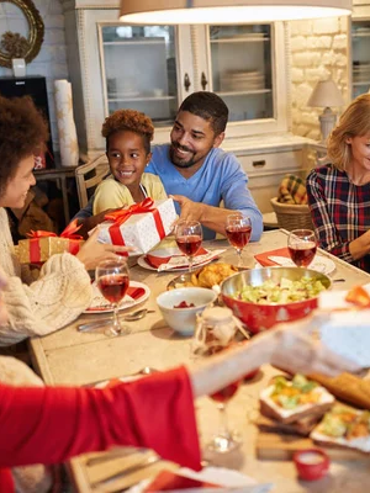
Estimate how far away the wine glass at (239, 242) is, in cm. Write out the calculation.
Endpoints: (247, 217), (239, 266)
True size ≈ 16.0 cm
Size in the image = √((247 - 239)² + (266 - 217)²) = 50 px
Focal length ≈ 670 px
Depth = focal length × true size / size in the image = 670 × 16.0 / 50 = 214.4 cm
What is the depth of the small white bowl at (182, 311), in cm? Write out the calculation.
Endpoints: (156, 299), (216, 299)
True size ≈ 15.7 cm
Size in the image = 216 - 156 = 60 px
Depth = focal length × true size / size in the image = 670 × 15.7 / 60 = 175.3 cm
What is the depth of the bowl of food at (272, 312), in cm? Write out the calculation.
Endpoints: (230, 309), (327, 276)
True size ≈ 26.4 cm
Size in the image = √((327 - 230)² + (309 - 276)²) = 102 px
Depth = focal length × true size / size in the image = 670 × 26.4 / 102 = 173.4 cm
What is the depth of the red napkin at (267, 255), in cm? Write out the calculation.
Endpoints: (256, 262), (289, 254)
True size ≈ 11.8 cm
Size in the image = √((289 - 256)² + (262 - 254)²) = 34 px
Depth = focal length × true size / size in the image = 670 × 11.8 / 34 = 232.5 cm
